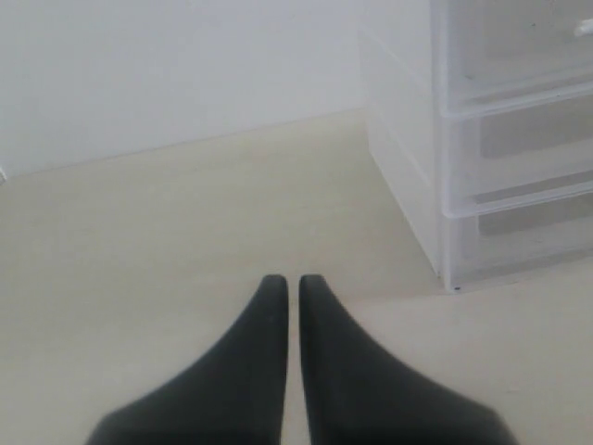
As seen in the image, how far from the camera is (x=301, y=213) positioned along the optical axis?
1.497 ft

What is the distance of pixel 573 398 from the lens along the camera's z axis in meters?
0.258

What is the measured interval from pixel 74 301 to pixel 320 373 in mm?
391

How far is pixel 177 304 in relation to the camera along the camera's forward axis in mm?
376

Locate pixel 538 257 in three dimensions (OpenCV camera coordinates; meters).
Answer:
(0.178, 0.040, 0.336)

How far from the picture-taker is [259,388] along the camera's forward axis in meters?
0.063

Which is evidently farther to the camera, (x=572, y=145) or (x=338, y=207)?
(x=338, y=207)

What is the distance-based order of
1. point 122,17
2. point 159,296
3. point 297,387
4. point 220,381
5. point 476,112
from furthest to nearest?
1. point 122,17
2. point 159,296
3. point 476,112
4. point 297,387
5. point 220,381

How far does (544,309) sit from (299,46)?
16.42 inches

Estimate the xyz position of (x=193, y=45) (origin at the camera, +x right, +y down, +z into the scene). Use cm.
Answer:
(-12.6, -19.3, 56.8)

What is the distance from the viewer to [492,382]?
275mm

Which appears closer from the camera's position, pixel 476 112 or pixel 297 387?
pixel 297 387

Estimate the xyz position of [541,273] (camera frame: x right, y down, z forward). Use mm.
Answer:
(181, 53, 337)

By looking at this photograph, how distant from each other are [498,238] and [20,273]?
430mm

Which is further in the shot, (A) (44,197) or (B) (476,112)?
(A) (44,197)

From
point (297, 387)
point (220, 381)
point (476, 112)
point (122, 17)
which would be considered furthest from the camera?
point (122, 17)

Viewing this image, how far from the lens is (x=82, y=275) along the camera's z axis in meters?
0.429

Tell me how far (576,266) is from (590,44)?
0.529ft

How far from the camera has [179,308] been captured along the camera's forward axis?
0.372m

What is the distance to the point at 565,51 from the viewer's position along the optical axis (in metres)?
0.265

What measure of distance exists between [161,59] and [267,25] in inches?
5.44

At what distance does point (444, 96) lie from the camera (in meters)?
0.264

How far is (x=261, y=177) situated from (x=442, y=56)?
30.4 cm
